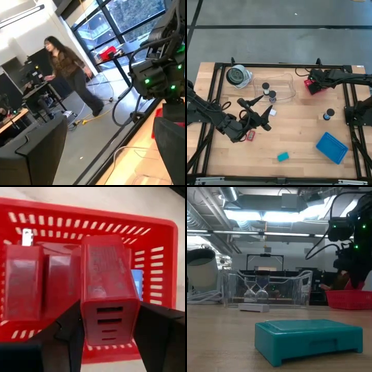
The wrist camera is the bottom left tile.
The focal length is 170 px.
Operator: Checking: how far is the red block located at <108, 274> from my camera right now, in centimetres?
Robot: approx. 8.3cm
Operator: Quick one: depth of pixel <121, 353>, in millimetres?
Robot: approx. 130mm
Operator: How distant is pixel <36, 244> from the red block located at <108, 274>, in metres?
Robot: approx. 0.109m
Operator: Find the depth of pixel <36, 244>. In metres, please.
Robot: approx. 0.166m
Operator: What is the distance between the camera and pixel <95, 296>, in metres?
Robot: approx. 0.074m
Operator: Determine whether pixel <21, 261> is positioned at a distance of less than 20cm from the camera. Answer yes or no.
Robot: yes
